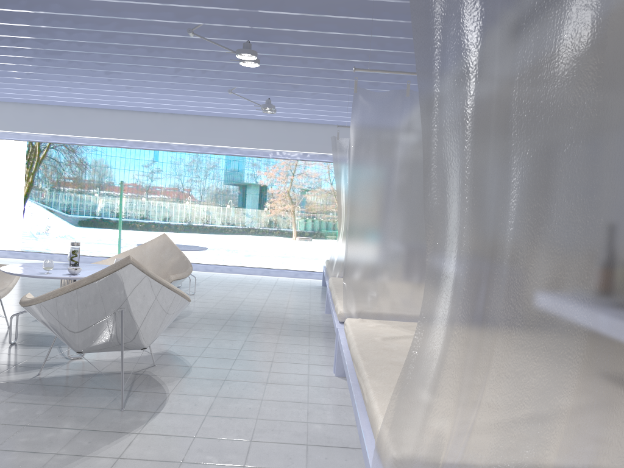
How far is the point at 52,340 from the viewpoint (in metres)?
3.84

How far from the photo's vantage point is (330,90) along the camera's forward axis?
632 centimetres

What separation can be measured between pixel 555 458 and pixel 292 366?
249cm

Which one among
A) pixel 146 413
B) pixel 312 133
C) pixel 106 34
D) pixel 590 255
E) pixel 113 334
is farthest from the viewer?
pixel 312 133

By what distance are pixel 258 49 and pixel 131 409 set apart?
11.2 ft

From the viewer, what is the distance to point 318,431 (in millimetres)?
2557

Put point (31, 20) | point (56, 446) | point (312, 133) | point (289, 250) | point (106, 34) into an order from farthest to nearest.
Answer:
1. point (289, 250)
2. point (312, 133)
3. point (106, 34)
4. point (31, 20)
5. point (56, 446)

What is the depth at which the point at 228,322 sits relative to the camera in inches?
193

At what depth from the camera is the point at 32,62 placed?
5.95m

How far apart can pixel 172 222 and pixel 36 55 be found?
4.95 meters

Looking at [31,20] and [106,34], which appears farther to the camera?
[106,34]

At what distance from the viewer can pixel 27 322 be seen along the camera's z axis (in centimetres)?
435

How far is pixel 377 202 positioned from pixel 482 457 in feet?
7.50

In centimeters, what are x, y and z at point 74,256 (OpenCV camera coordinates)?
(-163, 16, 371)

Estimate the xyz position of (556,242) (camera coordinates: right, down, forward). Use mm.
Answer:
(578, 21, 1279)

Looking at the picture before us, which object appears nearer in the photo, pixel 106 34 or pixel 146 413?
pixel 146 413

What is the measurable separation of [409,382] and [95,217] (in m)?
9.95

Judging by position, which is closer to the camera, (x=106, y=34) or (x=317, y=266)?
(x=106, y=34)

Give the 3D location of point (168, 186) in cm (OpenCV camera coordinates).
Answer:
(-272, -90, 1025)

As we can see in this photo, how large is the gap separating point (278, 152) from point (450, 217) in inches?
294

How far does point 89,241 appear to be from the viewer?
1029 centimetres

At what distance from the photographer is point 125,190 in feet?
33.6

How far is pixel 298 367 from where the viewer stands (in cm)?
362
